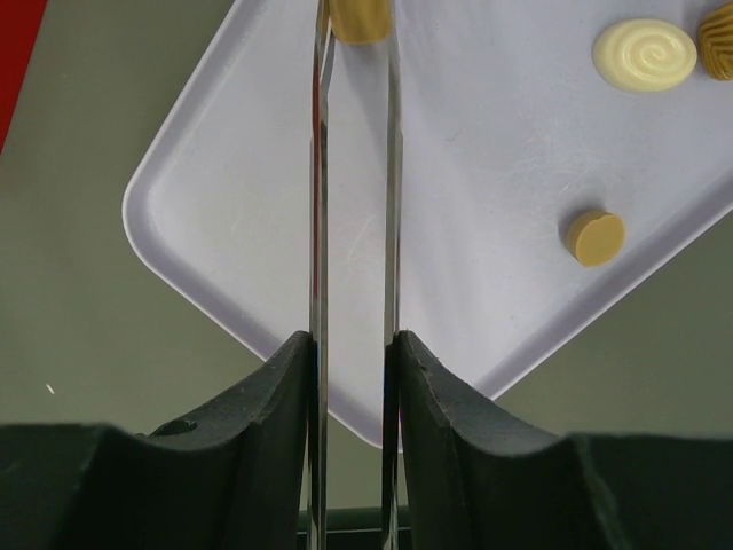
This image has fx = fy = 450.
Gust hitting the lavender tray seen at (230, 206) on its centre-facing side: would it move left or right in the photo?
Left.
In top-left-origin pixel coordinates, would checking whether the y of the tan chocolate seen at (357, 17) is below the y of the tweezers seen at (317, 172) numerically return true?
Yes.
